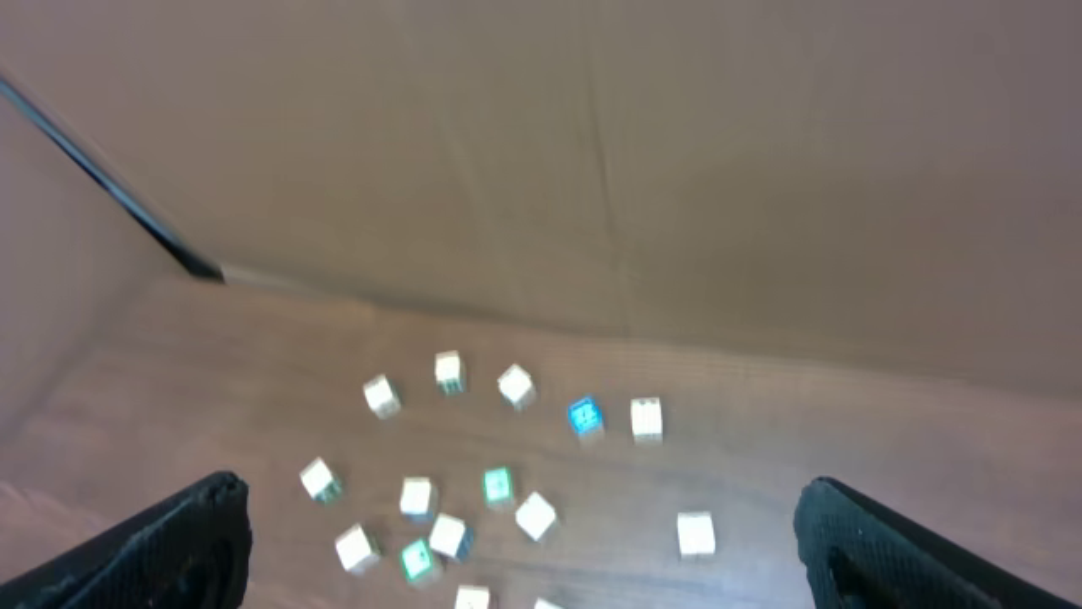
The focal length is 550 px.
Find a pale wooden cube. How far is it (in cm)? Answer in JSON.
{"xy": [516, 383], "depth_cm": 63.3}
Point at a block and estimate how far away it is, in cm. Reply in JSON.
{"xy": [535, 516], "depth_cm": 53.7}
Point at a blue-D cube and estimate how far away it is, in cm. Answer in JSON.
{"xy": [584, 413], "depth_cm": 59.0}
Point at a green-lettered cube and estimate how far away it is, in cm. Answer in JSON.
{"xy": [497, 482], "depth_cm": 56.6}
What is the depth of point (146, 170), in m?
0.784
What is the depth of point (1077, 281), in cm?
40.8
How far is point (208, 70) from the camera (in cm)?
55.4
